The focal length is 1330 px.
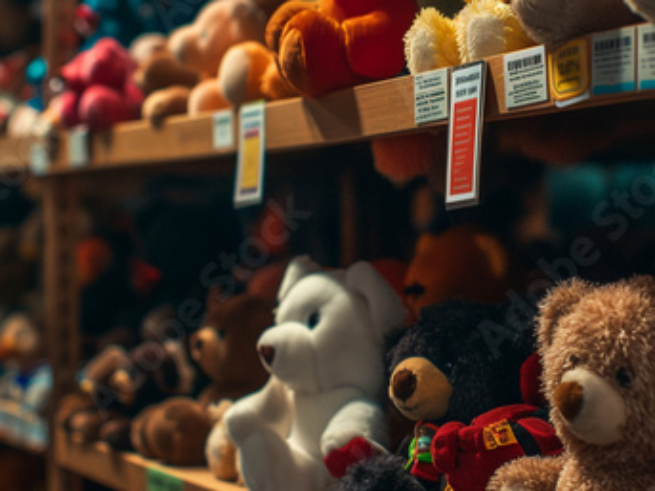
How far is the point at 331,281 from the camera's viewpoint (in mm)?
1452

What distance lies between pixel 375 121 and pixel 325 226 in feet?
2.06

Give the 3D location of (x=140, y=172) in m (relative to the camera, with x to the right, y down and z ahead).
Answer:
(-0.31, -0.12, 2.22)

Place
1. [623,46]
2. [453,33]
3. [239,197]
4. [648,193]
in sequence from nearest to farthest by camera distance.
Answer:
[623,46] < [453,33] < [239,197] < [648,193]

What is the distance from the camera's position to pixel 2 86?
2.51 metres

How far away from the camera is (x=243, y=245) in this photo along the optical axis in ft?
6.60

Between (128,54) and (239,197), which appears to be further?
(128,54)

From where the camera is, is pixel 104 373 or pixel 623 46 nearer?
pixel 623 46

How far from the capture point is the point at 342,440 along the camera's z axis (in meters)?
1.36

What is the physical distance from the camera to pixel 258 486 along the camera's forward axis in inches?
55.9

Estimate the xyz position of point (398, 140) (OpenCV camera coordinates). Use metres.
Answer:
(0.07, -0.11, 1.33)

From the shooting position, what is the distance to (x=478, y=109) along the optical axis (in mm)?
1070

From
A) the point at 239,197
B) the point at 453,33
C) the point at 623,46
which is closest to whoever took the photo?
the point at 623,46

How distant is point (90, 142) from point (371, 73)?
26.9 inches

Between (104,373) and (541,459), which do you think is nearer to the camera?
(541,459)

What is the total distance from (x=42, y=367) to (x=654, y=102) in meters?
1.25

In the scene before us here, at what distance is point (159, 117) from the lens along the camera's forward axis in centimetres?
167

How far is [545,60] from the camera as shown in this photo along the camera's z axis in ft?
3.33

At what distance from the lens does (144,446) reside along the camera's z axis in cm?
173

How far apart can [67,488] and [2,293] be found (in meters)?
0.74

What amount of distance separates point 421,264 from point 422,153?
0.22 metres

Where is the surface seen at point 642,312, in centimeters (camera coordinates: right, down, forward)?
(24, 5, 101)

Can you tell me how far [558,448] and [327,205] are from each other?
0.78 meters
